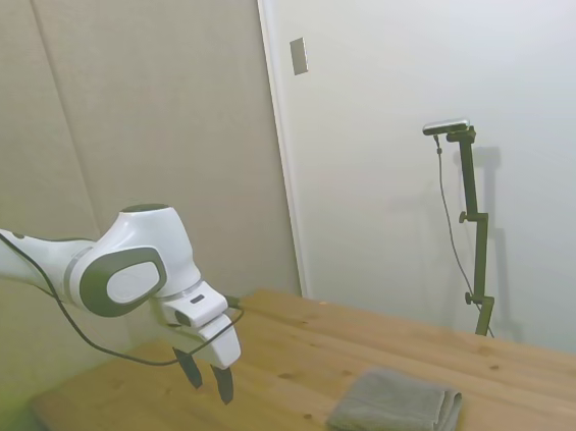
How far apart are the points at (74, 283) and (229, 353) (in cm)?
23.1
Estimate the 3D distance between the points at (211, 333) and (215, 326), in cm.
1.2
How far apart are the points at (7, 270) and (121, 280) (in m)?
0.150
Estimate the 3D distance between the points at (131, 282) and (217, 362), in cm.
18.0
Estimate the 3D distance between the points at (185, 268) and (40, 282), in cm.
19.2
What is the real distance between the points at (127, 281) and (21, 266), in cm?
14.8
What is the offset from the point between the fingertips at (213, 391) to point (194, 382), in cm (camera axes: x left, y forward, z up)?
3.9, 1.5, 1.1
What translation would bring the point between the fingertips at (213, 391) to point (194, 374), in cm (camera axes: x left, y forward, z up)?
3.9, 1.3, 2.6
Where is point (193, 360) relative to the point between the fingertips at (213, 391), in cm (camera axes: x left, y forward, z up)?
3.9, 0.9, 5.3
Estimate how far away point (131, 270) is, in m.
0.524
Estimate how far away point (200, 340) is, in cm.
62.0
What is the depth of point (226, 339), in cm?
60.4
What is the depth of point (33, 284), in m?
0.556
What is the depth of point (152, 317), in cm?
70.2
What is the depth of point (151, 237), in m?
0.561
